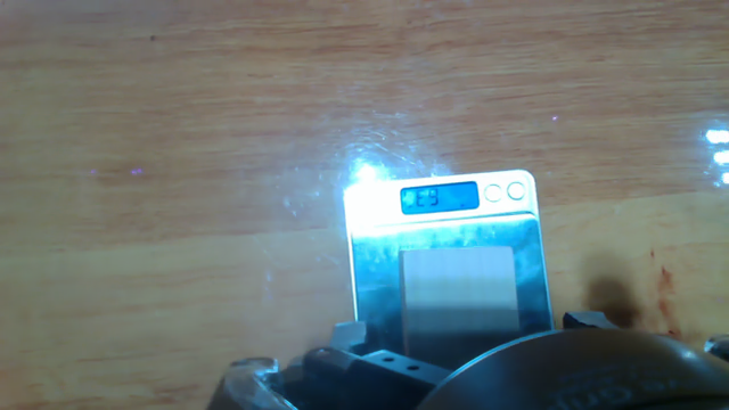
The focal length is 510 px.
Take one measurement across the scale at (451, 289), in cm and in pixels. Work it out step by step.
True size ≈ 10.3 cm
Opposite edges: (353, 280), (543, 263)
Apparent size = √((543 − 353)² + (280 − 263)²) = 191 px
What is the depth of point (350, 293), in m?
0.292
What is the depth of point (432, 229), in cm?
28.2
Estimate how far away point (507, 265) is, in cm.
22.4
